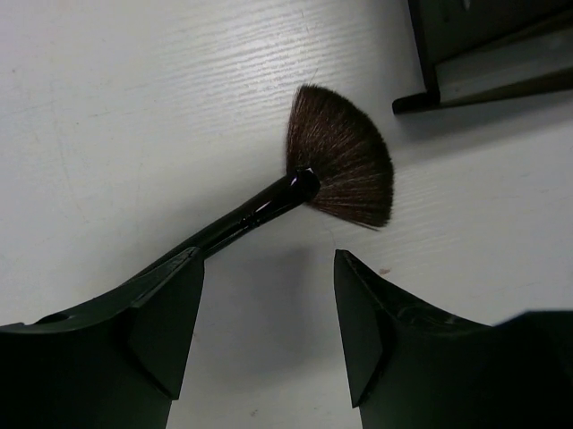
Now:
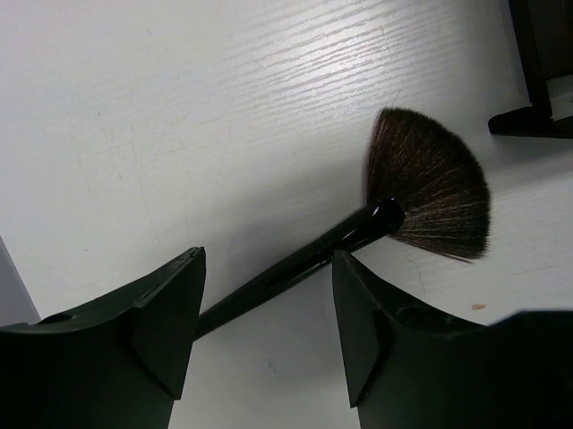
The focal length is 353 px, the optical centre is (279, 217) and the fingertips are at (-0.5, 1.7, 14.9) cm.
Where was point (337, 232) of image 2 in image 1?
[257, 201]
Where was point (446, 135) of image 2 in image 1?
[356, 112]
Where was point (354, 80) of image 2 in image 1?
[276, 58]
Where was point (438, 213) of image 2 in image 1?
[349, 183]
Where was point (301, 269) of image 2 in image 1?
[221, 238]
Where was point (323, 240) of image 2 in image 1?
[243, 209]
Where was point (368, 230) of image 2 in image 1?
[286, 198]
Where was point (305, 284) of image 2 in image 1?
[227, 253]
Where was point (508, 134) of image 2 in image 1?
[408, 114]
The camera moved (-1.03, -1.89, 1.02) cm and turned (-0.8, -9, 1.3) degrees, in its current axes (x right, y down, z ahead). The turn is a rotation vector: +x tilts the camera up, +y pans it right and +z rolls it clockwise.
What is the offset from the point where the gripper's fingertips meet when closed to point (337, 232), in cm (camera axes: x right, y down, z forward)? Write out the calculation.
In image 1: (257, 201)
Lens distortion: small
With the camera's turn undone = (257, 201) rotated by (0.8, 9, -1.3) degrees = (312, 196)
Disparity in y = 196 - 232 = -36 px
Pixels from centre = 196 - 217 = -21 px
Depth = (focal length * move down - pixels from centre * move ahead) / disparity = (353 * (-1.89) - (-21) * 1.02) / (-36) = (-667.17 - (-21.42)) / (-36) = -645.75 / (-36) = 17.9 cm
Right of the camera = (x - centre x) * depth / focal length = (337 - 279) * 17.9 / 353 = 2.9 cm
Down from the camera = (y - centre y) * depth / focal length = (232 - 217) * 17.9 / 353 = 0.8 cm
Offset = (right, down, depth) - fingertips = (2.9, 0.8, 17.9) - (-0.5, 1.7, 14.9) = (3.4, -0.9, 3.0) cm
Would the fingertips close on that exact spot? no
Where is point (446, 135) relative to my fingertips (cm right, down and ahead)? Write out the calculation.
In image 1: (356, 112)
Lens distortion: small
With the camera's turn undone = (356, 112) rotated by (0.8, 9, -1.3) degrees = (415, 99)
Disparity in y = 99 - 135 = -36 px
Pixels from centre = 99 - 217 = -118 px
Depth = (focal length * move down - pixels from centre * move ahead) / disparity = (353 * (-1.89) - (-118) * 1.02) / (-36) = (-667.17 - (-120.36)) / (-36) = -546.81 / (-36) = 15.2 cm
Right of the camera = (x - centre x) * depth / focal length = (446 - 279) * 15.2 / 353 = 7.2 cm
Down from the camera = (y - centre y) * depth / focal length = (135 - 217) * 15.2 / 353 = -3.5 cm
Offset = (right, down, depth) - fingertips = (7.2, -3.5, 15.2) - (-0.5, 1.7, 14.9) = (7.7, -5.2, 0.3) cm
Would the fingertips close on that exact spot? no
